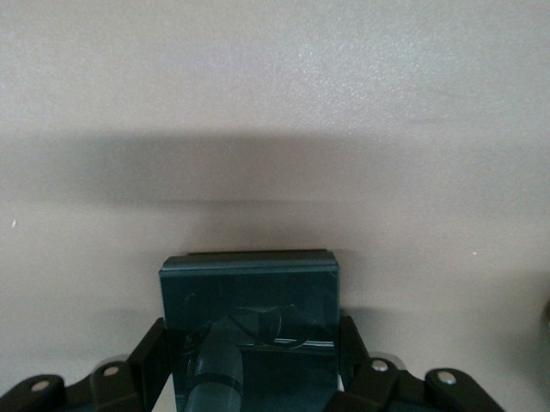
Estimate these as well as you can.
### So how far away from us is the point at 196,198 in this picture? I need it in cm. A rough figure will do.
14 cm.

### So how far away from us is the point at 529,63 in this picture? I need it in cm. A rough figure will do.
12 cm.

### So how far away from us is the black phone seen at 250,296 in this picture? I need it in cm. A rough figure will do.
13 cm.

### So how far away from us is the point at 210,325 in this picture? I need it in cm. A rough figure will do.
13 cm.

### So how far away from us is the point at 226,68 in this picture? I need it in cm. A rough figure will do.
13 cm.

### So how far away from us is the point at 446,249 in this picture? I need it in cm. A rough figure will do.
14 cm.

